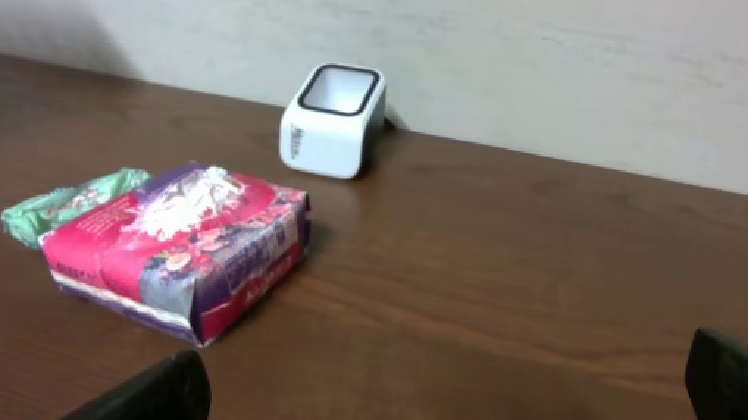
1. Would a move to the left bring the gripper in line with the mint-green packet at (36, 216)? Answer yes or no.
yes
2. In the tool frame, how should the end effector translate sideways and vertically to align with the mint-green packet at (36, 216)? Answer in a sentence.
Move 287 millimeters to the left and 74 millimeters down.
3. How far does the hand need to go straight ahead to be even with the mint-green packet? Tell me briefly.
231 millimeters ahead.
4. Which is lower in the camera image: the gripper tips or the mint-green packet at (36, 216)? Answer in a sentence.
In the camera image, the gripper tips appear lower than the mint-green packet at (36, 216).
